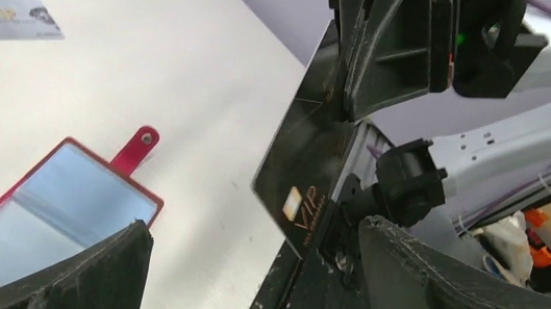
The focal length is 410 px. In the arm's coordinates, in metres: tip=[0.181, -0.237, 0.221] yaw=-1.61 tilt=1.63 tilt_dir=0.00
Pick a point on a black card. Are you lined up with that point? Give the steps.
Black card: pixel (299, 175)
Going straight down, the gripper lands at: (255, 225)
Error right in the image ≈ 0.008 m
Error up in the image ≈ 0.017 m
Image right, in the arm's axes = (cos(yaw), sin(yaw)) = (cos(-1.61), sin(-1.61)) = (-0.039, -0.999)
Image up, in the arm's axes = (-sin(yaw), cos(yaw)) = (0.999, -0.039)
Move = error right · image right + error up · image up = 0.008 · (-0.039, -0.999) + 0.017 · (0.999, -0.039) = (0.017, -0.009) m
Goal = tip + move = (0.181, -0.237) + (0.017, -0.009) = (0.198, -0.246) m
Distance to move = √(0.017² + (-0.009)²) = 0.019 m
Lined up (within 0.02 m)? 0.019 < 0.02, so yes
